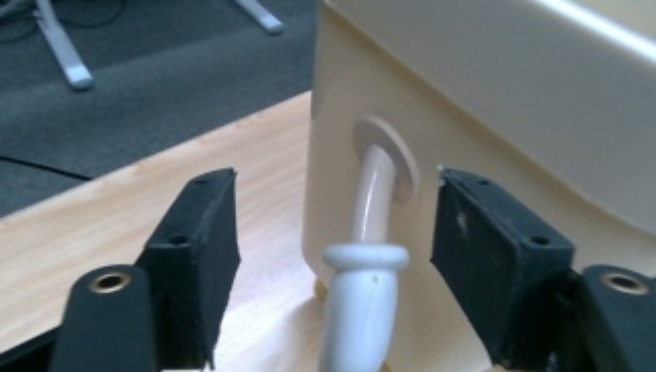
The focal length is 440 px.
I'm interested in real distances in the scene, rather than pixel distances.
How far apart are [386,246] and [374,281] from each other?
1.2cm

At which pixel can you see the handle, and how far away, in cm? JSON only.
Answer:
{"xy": [360, 310], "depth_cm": 13.6}

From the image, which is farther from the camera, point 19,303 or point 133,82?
point 133,82

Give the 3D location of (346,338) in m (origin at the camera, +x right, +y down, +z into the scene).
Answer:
(0.005, 0.046, 0.135)

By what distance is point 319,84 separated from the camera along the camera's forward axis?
0.19 m

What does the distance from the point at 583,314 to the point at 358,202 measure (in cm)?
9.9

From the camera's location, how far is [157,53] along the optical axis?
1539 mm

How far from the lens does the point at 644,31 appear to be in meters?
0.23

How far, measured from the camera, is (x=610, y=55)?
0.09 meters

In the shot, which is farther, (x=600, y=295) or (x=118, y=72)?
(x=118, y=72)

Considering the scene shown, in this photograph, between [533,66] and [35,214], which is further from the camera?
[35,214]

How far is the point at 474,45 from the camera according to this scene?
12.2 centimetres

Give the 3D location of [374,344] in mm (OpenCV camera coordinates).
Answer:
(14, 48, 136)

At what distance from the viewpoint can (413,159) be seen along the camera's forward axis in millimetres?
166

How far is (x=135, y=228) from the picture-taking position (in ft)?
1.25

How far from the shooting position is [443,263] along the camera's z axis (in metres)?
0.10

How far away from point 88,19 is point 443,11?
1.87 m

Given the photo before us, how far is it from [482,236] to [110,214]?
1.239 feet
